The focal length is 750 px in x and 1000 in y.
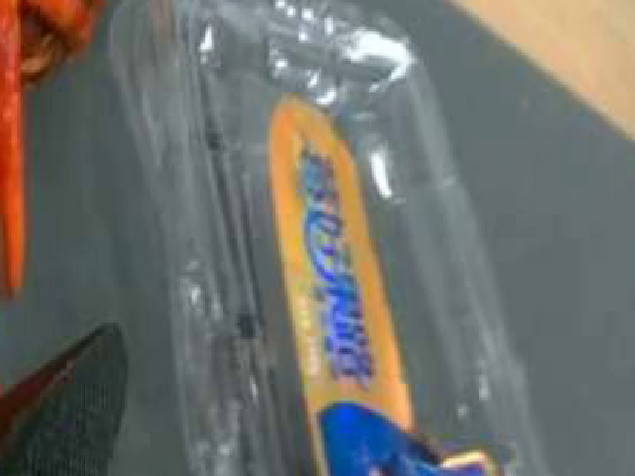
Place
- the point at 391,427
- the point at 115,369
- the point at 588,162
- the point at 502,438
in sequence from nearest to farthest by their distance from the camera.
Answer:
the point at 115,369 < the point at 391,427 < the point at 502,438 < the point at 588,162

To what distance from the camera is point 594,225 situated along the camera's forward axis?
0.347 metres

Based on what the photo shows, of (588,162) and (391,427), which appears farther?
(588,162)

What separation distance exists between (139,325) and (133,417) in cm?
1.8

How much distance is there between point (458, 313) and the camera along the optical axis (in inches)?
10.01

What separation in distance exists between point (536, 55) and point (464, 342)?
16.7 centimetres

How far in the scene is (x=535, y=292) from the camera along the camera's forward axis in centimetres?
29.5

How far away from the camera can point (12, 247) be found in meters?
0.155

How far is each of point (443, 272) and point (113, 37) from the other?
0.122 metres

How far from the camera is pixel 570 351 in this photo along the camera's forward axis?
0.296 m

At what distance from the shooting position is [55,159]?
184mm

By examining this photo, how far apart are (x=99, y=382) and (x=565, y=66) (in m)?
0.331

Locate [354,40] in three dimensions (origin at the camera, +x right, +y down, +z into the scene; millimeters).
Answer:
(13, -50, 254)

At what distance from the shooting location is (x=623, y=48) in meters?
0.455

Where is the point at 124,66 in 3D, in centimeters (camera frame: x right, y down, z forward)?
(-5.2, -3.5, 20.6)

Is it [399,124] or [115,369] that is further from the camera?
[399,124]

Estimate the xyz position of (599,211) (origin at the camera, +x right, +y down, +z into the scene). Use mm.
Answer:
(138, -10, 356)

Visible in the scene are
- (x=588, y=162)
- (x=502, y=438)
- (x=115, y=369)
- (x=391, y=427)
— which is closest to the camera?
(x=115, y=369)

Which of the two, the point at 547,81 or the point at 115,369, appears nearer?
the point at 115,369

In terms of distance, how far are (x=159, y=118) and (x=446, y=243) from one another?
4.22 inches

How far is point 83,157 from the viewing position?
0.188 m

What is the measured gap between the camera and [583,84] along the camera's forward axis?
396 mm
